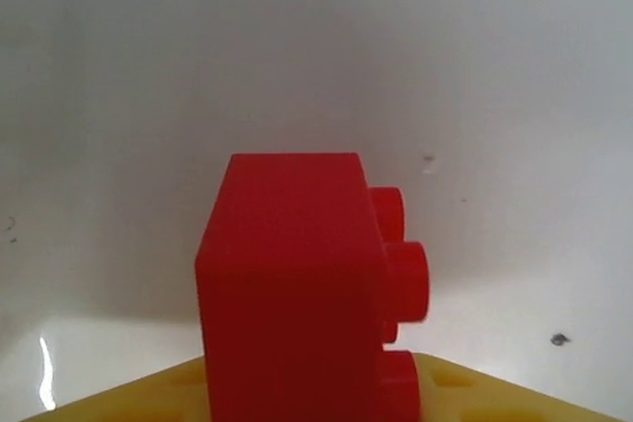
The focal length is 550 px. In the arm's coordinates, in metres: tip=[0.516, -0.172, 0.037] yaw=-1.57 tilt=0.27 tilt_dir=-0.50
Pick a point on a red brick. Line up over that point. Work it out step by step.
Red brick: pixel (295, 314)
Where the gripper would land: (324, 377)
Gap right in the image ≈ -0.007 m
Gap up in the image ≈ 0.028 m
Image right, in the arm's axes = (cos(yaw), sin(yaw)) = (cos(-1.57), sin(-1.57)) = (0.001, -1.000)
Image up, in the arm's axes = (-sin(yaw), cos(yaw)) = (1.000, 0.001)
Move = gap right × image right + gap up × image up = -0.007 × (0.001, -1.000) + 0.028 × (1.000, 0.001) = (0.028, 0.007) m
New position = tip + move = (0.516, -0.172) + (0.028, 0.007) = (0.544, -0.165) m
Distance to move = √(0.028² + 0.007²) = 0.029 m
Lined up before the move (within 0.02 m)? 0.029 ≥ 0.02, so no
